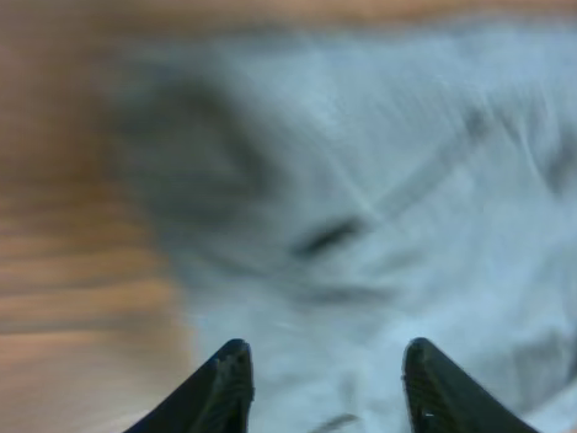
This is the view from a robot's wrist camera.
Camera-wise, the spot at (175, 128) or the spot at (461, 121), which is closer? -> The spot at (175, 128).
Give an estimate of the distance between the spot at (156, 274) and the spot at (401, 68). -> 17.9 centimeters.
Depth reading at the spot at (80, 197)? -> 19.0 centimeters.
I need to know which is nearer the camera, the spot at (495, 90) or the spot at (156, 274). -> The spot at (156, 274).
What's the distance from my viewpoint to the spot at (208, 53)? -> 21.1 centimeters.
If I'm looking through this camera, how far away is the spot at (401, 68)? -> 23.5 centimeters.
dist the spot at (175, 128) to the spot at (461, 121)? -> 16.9 centimeters.
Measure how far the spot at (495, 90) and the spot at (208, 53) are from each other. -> 18.1 centimeters.
